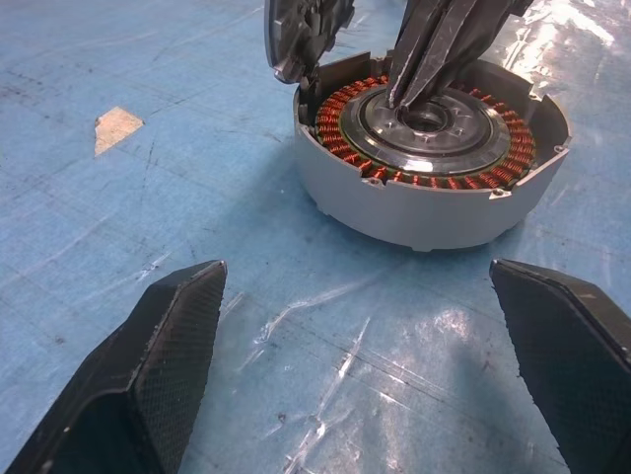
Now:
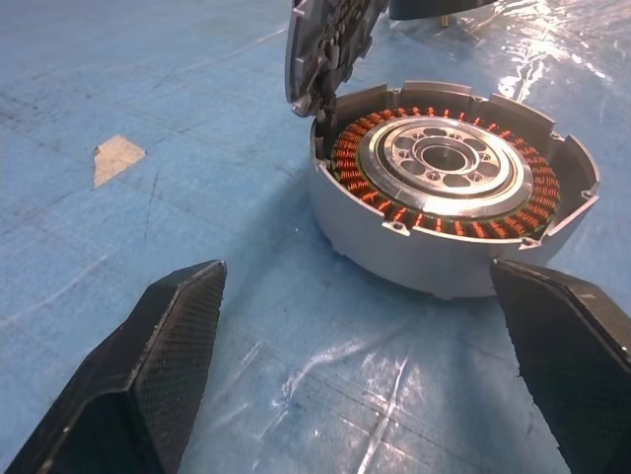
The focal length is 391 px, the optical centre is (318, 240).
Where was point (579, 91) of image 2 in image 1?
[577, 52]
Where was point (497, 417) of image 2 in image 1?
[457, 355]
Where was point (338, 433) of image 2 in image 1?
[309, 368]
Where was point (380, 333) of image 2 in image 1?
[354, 283]
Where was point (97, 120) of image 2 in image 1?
[98, 93]
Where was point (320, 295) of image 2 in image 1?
[301, 250]
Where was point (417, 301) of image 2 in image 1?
[392, 255]
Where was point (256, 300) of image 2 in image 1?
[241, 254]
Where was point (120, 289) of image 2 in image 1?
[118, 246]
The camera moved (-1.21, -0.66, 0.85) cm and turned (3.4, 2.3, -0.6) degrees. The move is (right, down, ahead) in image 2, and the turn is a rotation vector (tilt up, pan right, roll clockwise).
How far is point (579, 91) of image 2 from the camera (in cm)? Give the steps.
Match in image 1: (577, 52)
Lens distortion: small
Corrected for the turn = (577, 52) rotated by (-3.4, -2.3, 0.6) degrees = (551, 87)
Parallax in x = 551 - 579 = -28 px
Pixels from centre = 551 - 318 = 233 px
Depth = (focal length * move right - pixels from centre * move ahead) / parallax = (391 * (-1.21) - 233 * 0.85) / (-28) = (-473.11 - 198.05) / (-28) = -671.16 / (-28) = 24.0 cm
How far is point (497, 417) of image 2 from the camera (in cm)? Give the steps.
Match in image 1: (457, 355)
Lens distortion: small
Corrected for the turn = (457, 355) rotated by (-3.4, -2.3, 0.6) degrees = (441, 380)
Parallax in x = 441 - 497 = -56 px
Pixels from centre = 441 - 318 = 123 px
Depth = (focal length * move right - pixels from centre * move ahead) / parallax = (391 * (-1.21) - 123 * 0.85) / (-56) = (-473.11 - 104.55) / (-56) = -577.66 / (-56) = 10.3 cm
